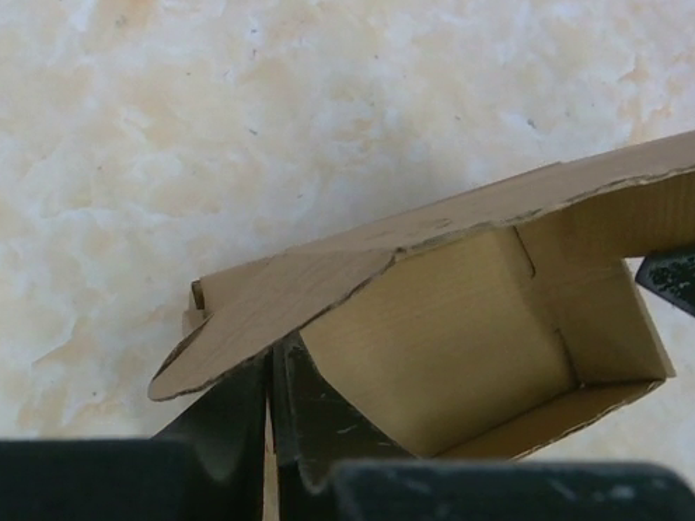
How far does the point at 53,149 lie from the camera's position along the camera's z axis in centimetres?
25.8

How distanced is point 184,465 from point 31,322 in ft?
0.784

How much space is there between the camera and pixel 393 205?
0.305 m

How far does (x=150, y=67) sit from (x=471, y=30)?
0.181 metres

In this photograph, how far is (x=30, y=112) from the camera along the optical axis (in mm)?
259

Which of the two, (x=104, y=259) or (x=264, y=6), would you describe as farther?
(x=264, y=6)

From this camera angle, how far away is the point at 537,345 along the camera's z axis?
27.7 centimetres

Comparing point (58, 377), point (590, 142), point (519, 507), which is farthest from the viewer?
point (590, 142)

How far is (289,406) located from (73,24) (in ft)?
0.845

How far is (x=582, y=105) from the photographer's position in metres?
0.362

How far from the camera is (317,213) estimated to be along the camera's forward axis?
0.292 meters

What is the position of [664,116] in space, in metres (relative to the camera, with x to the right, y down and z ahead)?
(0.185, -0.085, 0.379)

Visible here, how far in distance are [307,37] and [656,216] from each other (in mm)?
188

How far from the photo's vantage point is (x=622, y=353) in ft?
0.866

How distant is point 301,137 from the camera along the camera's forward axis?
0.300 m

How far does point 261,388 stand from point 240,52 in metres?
0.239

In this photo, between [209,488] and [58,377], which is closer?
[209,488]

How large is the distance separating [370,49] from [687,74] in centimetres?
20.6

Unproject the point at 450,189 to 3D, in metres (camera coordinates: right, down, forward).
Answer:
(0.051, -0.036, 0.319)

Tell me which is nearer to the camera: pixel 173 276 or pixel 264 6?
pixel 173 276

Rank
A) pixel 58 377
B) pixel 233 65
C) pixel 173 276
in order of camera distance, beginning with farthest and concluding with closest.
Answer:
pixel 233 65, pixel 173 276, pixel 58 377

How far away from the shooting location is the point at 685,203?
21.3 centimetres

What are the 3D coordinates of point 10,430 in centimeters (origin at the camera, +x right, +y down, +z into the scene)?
(-13.4, 6.8, 22.5)
